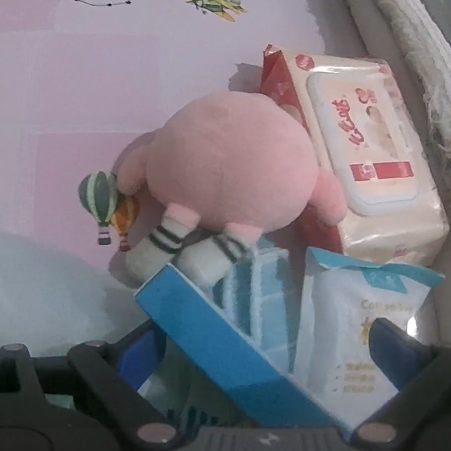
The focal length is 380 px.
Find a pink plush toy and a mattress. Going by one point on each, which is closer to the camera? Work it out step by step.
Pink plush toy: at (228, 160), depth ≈ 18.6 cm
Mattress: at (429, 106), depth ≈ 27.0 cm
Comparison: 18.6 < 27.0
Closer: pink plush toy
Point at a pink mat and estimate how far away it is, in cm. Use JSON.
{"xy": [13, 95], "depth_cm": 20.3}
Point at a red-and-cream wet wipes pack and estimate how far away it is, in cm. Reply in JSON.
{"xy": [369, 156], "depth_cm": 23.8}
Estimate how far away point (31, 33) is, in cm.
22.0
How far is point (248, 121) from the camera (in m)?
0.191
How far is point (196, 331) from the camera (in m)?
0.128
